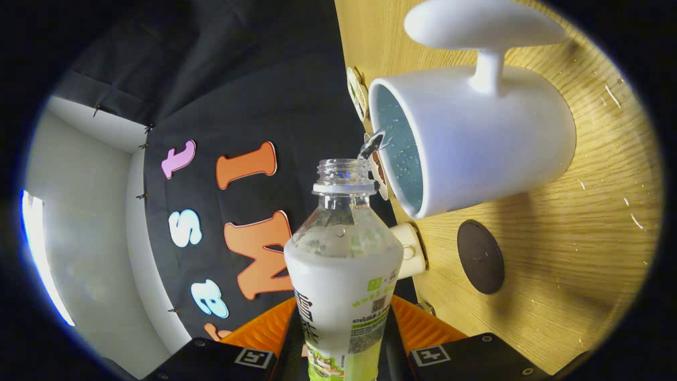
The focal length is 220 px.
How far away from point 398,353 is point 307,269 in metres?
0.061

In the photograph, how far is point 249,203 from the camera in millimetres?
789

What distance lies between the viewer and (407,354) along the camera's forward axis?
65 mm

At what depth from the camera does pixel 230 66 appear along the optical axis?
2.967 feet

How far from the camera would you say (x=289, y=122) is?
2.744 ft

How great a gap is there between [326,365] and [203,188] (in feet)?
3.193

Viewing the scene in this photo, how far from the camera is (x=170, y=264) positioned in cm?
84.3

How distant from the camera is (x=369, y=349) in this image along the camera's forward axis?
0.324 ft

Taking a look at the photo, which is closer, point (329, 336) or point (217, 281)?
point (329, 336)

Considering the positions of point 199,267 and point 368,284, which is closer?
point 368,284

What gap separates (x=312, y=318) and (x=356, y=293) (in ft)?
0.110

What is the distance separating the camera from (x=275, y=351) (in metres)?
0.069

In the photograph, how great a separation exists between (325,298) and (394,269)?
35 millimetres

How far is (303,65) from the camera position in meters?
0.889

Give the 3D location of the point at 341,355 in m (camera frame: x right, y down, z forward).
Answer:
(0.001, 0.110, 0.094)

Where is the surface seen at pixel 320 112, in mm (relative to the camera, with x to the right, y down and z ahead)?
(-71, -357, 826)

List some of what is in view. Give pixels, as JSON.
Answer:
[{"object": "dark round coaster", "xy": [479, 257]}, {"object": "clear plastic bottle", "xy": [343, 269]}, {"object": "wooden table", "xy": [580, 275]}, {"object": "thin stream", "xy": [371, 145]}, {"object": "white handled cup", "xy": [479, 141]}]
